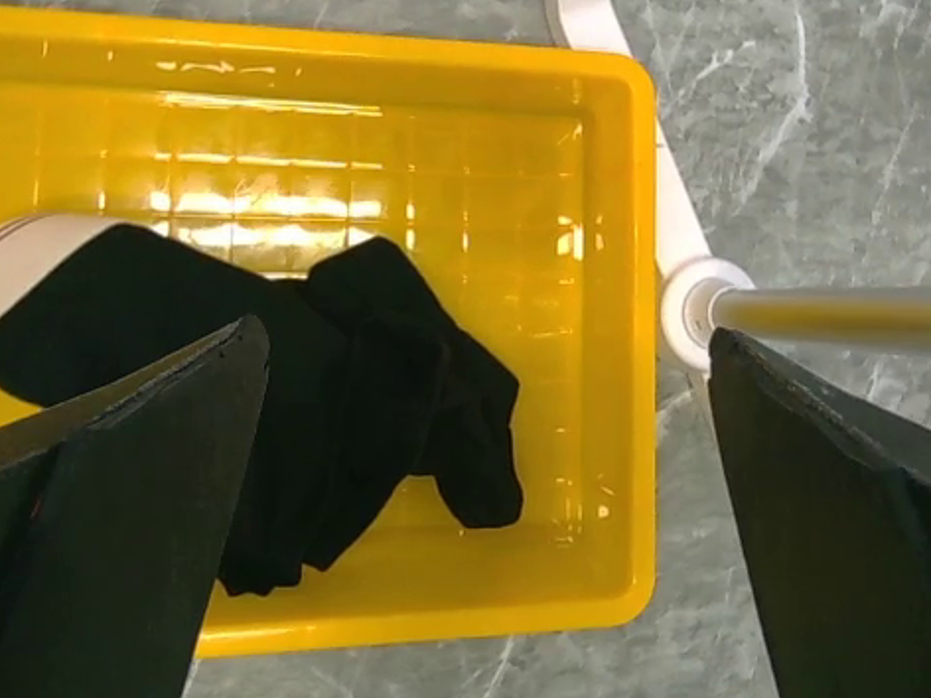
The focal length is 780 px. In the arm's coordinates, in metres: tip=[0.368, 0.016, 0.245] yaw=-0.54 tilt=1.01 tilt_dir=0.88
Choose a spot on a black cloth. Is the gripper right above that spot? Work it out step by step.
Black cloth: pixel (381, 397)
Spot straight below the gripper: (406, 336)
Error right in the picture ≈ -0.010 m
Error up in the picture ≈ -0.024 m
Picture right, in the arm's axes = (cos(yaw), sin(yaw)) = (cos(-0.54), sin(-0.54)) = (0.858, -0.514)
Picture up, in the arm's axes = (-sin(yaw), cos(yaw)) = (0.514, 0.858)
Move = error right * picture right + error up * picture up = -0.010 * (0.858, -0.514) + (-0.024) * (0.514, 0.858) = (-0.021, -0.015) m
New position = tip + move = (0.368, 0.016) + (-0.021, -0.015) = (0.347, 0.001) m
Length of the move = sqrt((-0.021)^2 + (-0.015)^2) = 0.026 m
Lined up (within 0.02 m)? 0.026 >= 0.02, so no
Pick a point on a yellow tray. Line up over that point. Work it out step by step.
Yellow tray: pixel (271, 146)
Spot straight below the gripper: (406, 336)
Error right in the picture ≈ -0.061 m
Error up in the picture ≈ 0.088 m
Picture right, in the arm's axes = (cos(yaw), sin(yaw)) = (cos(-0.54), sin(-0.54)) = (0.858, -0.514)
Picture up, in the arm's axes = (-sin(yaw), cos(yaw)) = (0.514, 0.858)
Move = error right * picture right + error up * picture up = -0.061 * (0.858, -0.514) + 0.088 * (0.514, 0.858) = (-0.007, 0.107) m
New position = tip + move = (0.368, 0.016) + (-0.007, 0.107) = (0.361, 0.123) m
Length of the move = sqrt((-0.007)^2 + 0.107^2) = 0.107 m
Already lined up (within 0.02 m)? 0.107 >= 0.02, so no
